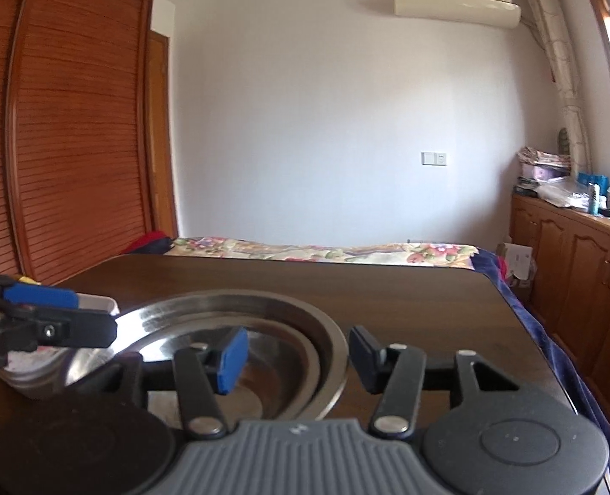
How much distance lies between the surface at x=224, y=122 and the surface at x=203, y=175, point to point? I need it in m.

0.46 m

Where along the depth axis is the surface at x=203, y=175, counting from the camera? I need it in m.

2.37 m

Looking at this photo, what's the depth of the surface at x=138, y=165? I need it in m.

1.30 m

